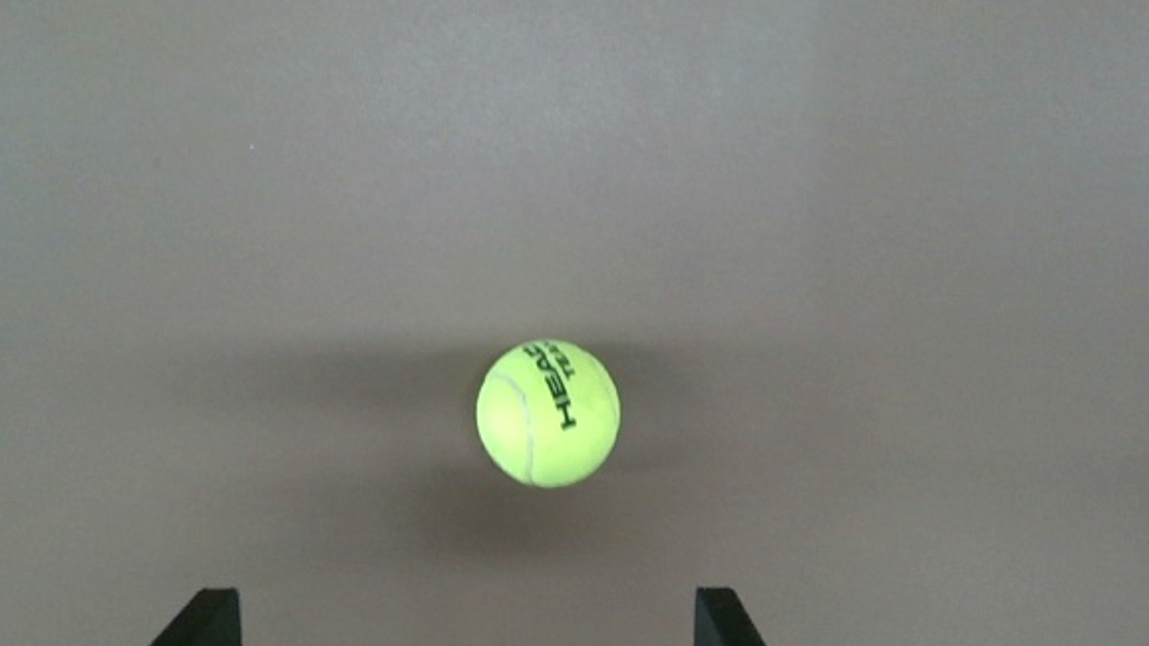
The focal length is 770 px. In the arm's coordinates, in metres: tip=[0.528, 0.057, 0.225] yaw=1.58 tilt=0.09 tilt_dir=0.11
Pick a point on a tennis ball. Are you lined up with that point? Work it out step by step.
Tennis ball: at (545, 398)
Spot straight below the gripper: (492, 382)
Error right in the image ~ 0.023 m
Error up in the image ~ -0.003 m
Image right, in the arm's axes = (cos(yaw), sin(yaw)) = (cos(1.58), sin(1.58)) = (-0.009, 1.000)
Image up, in the arm's axes = (-sin(yaw), cos(yaw)) = (-1.000, -0.009)
Move = error right * image right + error up * image up = 0.023 * (-0.009, 1.000) + (-0.003) * (-1.000, -0.009) = (0.003, 0.023) m
Target = tip + move = (0.528, 0.057) + (0.003, 0.023) = (0.531, 0.080) m
Length of the move = sqrt(0.003**2 + 0.023**2) = 0.023 m
Lined up (within 0.02 m)? 0.023 >= 0.02, so no
